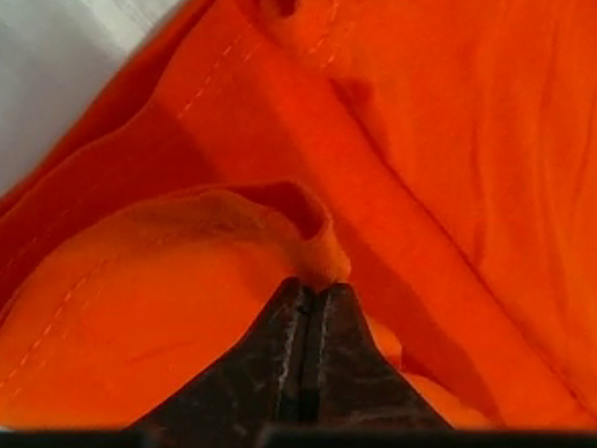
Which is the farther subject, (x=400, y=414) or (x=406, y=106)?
(x=406, y=106)

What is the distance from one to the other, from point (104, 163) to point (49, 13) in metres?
0.03

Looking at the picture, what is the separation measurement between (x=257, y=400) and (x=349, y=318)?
3.4 cm

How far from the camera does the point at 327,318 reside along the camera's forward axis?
0.397 ft

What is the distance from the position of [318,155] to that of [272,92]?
0.088ft

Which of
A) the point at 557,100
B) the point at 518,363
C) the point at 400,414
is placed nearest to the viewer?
the point at 400,414

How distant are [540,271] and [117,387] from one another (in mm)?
167

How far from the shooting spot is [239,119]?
190 mm

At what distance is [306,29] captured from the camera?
17.0cm

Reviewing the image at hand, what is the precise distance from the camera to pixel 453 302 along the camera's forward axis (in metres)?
0.29

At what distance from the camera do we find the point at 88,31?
0.16m

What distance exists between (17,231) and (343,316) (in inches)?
3.28

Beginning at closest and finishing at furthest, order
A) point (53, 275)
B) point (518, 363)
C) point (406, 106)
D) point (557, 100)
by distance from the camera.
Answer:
point (53, 275)
point (406, 106)
point (557, 100)
point (518, 363)

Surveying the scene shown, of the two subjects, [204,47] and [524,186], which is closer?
[204,47]

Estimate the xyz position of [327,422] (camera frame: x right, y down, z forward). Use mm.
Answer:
(3, 20, 82)

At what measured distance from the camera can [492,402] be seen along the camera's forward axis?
1.121ft

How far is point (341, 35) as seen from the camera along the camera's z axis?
179mm

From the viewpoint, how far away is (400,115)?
0.700 feet

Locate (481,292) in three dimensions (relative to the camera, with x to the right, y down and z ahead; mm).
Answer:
(68, 25, 293)

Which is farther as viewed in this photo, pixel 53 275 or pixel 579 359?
pixel 579 359

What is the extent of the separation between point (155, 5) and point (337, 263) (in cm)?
6.7

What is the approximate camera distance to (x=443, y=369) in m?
0.31

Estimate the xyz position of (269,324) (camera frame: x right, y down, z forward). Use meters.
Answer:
(-0.004, 0.015, 0.119)
